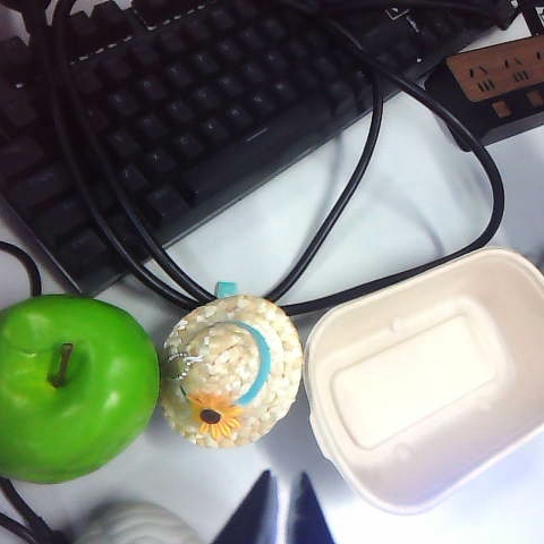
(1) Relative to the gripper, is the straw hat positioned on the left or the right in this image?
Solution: left
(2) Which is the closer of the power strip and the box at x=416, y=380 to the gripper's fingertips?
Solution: the box
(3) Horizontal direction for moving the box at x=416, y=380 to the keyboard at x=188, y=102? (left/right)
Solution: left
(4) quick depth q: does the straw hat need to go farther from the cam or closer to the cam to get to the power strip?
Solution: farther
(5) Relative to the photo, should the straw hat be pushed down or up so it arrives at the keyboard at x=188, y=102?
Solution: up
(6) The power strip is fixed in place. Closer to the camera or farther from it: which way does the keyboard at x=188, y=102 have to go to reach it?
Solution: farther
